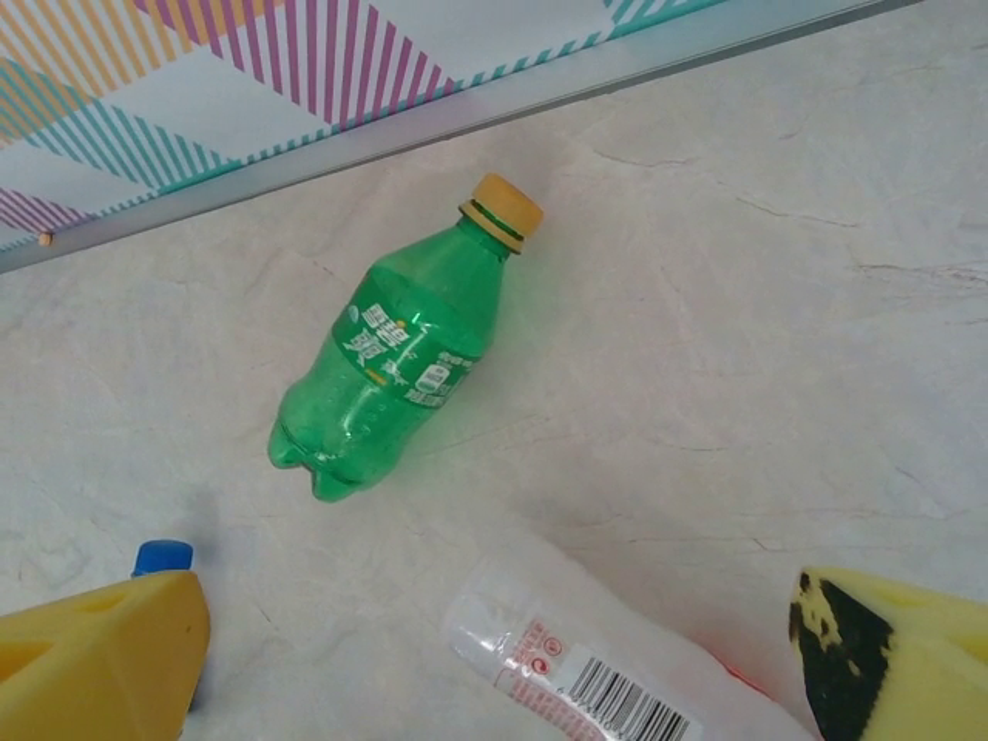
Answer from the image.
Query: How wide does the green bottle at x=405, y=368 measure? Answer in centimetres. Digits only.
Result: 5.5
Query: Length of the green bottle at x=405, y=368? Answer in centimetres. Digits only.
Result: 14.5
Query: Could you check which is nearer to the camera, the blue cap at x=162, y=558 or the green bottle at x=405, y=368?
Result: green bottle
